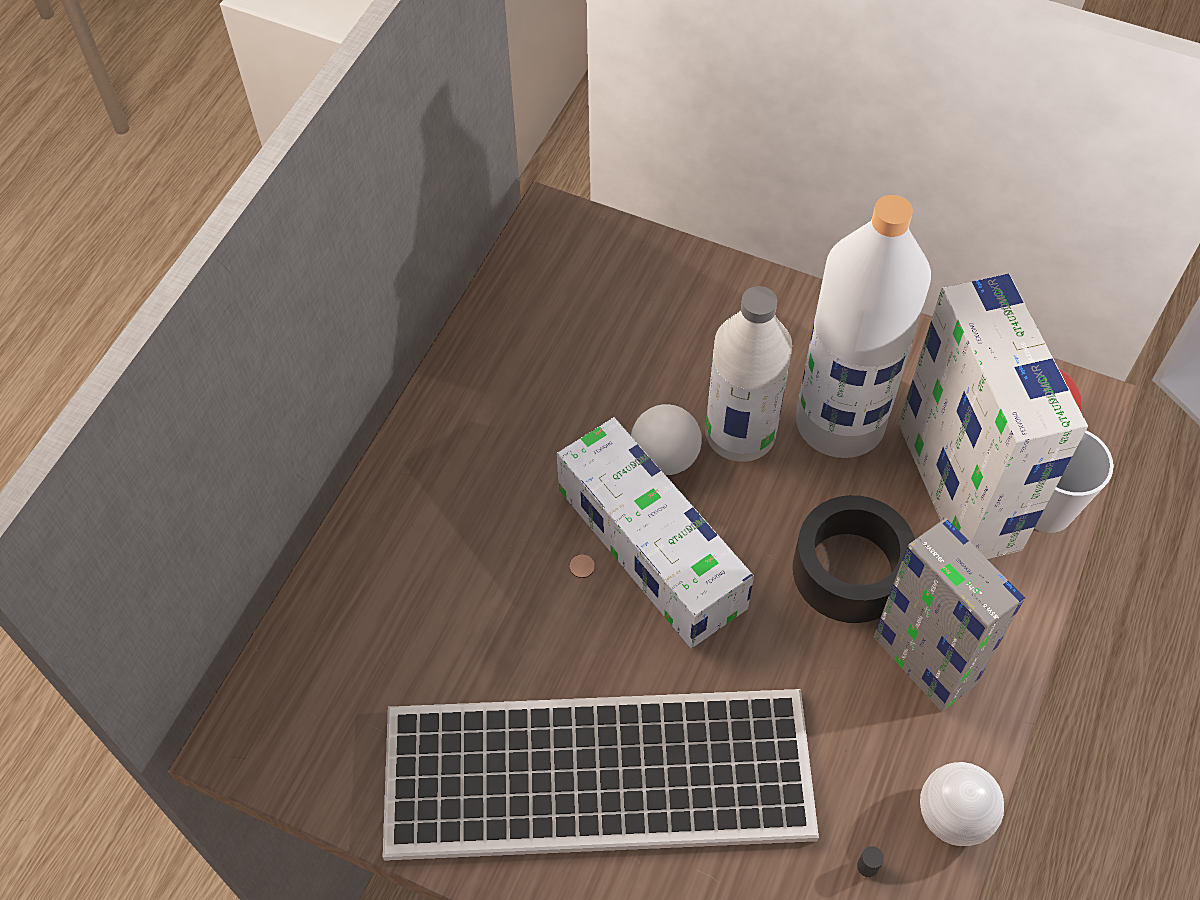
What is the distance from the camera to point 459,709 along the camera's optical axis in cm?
124.9

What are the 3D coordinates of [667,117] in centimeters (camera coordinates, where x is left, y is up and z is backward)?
(-7.7, 38.1, -165.9)

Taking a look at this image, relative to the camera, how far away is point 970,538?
4.234 feet

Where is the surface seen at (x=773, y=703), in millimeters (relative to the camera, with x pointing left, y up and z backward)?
(-149, -218, -1248)

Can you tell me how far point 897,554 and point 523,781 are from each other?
0.39 m

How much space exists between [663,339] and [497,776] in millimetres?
484

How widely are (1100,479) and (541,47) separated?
159.9 cm

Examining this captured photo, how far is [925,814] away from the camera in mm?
1175

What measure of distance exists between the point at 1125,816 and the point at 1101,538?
1.495ft

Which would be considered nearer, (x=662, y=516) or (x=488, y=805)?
(x=488, y=805)

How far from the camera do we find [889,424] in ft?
4.63

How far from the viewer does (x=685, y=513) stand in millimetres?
1284

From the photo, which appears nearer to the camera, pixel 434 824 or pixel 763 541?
pixel 434 824

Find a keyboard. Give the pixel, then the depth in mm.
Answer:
(597, 775), 1218 mm

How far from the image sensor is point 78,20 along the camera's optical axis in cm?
256.0

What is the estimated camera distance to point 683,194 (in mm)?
1757

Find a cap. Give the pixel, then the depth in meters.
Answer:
(870, 861), 1.164 meters

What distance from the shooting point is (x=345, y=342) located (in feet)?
4.35

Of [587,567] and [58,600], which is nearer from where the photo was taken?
[58,600]
